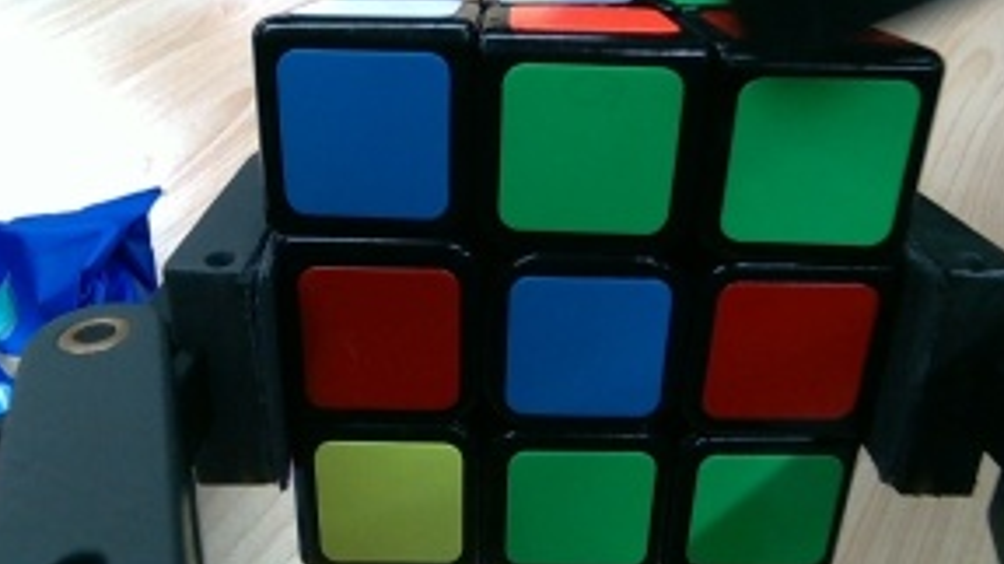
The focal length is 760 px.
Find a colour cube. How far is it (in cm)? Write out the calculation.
Location: (592, 194)
Opposite edges: (274, 271), (900, 271)
Size in pixels = 900 - 274 = 626 px
Physical size ~ 6.2 cm
Depth = focal length * physical size / size in pixels = 760 * 6.2 / 626 = 7.5 cm
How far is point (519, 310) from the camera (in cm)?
7.6
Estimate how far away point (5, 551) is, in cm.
4.8
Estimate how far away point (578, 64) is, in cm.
6.8
